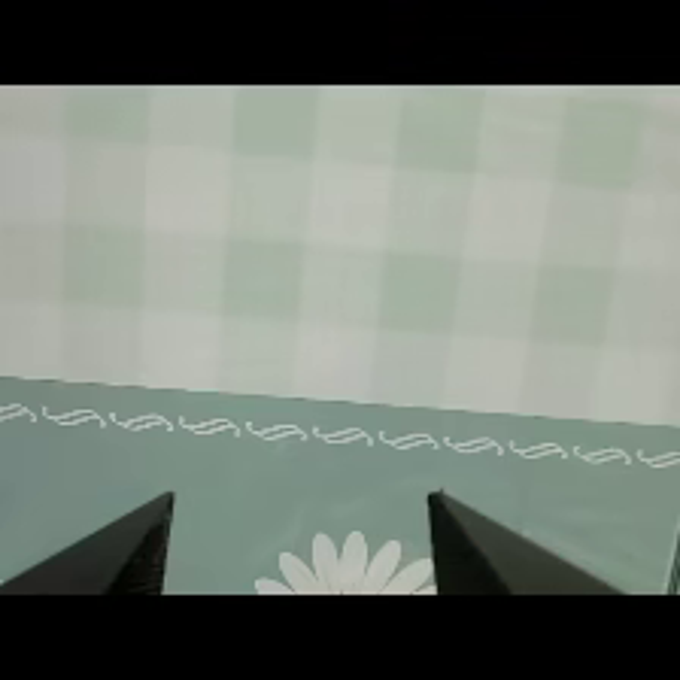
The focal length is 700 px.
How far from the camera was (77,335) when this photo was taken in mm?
358

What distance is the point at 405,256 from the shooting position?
0.357 m

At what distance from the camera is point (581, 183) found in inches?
13.96

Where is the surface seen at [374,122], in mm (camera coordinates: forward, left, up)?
(343, -39, 126)

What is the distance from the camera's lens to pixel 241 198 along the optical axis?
1.138ft

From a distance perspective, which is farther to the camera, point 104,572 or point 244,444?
point 244,444

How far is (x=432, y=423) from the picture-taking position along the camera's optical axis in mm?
377

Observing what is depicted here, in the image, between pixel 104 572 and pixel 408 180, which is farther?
pixel 408 180

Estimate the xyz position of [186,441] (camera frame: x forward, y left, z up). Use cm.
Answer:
(37.2, 5.8, -3.4)

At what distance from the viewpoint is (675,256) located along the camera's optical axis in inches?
14.39

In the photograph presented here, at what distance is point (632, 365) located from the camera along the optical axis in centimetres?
37.7

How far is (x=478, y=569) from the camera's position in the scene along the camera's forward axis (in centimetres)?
16.1

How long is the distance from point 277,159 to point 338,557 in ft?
0.706

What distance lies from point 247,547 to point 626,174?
279 millimetres

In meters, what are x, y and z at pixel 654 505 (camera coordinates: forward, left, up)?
(0.394, -0.202, -0.071)

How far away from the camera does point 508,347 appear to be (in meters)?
0.371

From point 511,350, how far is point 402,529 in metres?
0.115

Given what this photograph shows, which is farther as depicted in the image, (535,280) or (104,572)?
(535,280)

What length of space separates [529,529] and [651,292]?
14.4cm

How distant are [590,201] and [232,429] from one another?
21.9 centimetres

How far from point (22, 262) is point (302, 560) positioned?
0.216 metres
